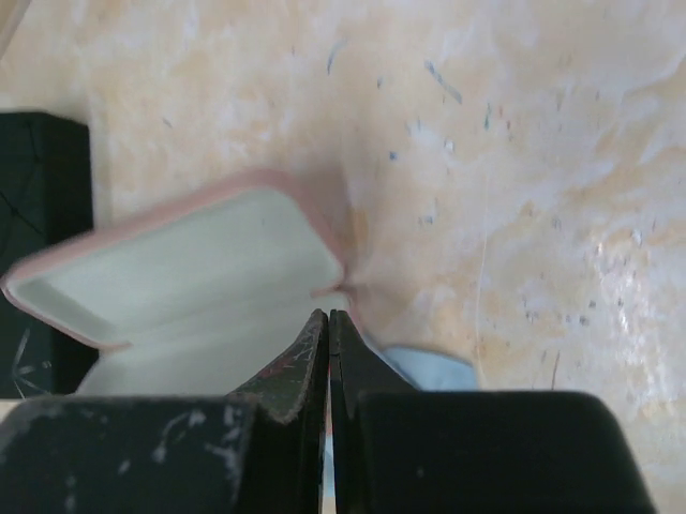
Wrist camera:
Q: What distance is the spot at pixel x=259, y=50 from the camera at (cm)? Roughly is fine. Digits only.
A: 22
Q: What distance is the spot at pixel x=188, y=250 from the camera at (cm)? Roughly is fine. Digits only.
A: 19
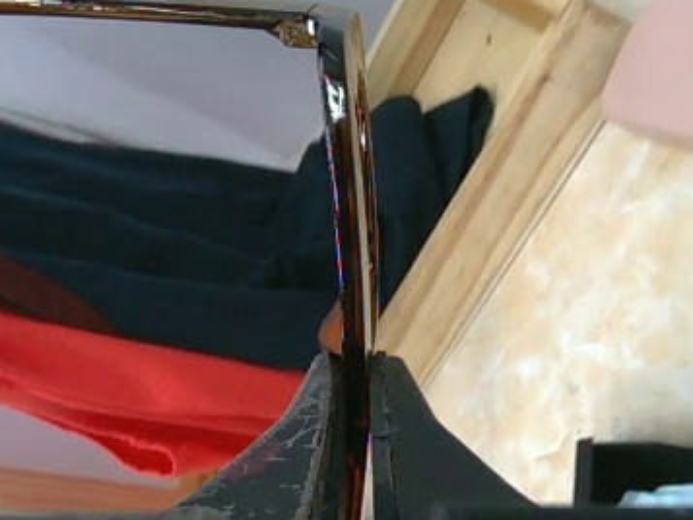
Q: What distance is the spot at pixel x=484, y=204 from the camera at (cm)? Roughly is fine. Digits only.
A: 44
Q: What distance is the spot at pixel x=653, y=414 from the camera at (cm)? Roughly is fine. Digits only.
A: 34
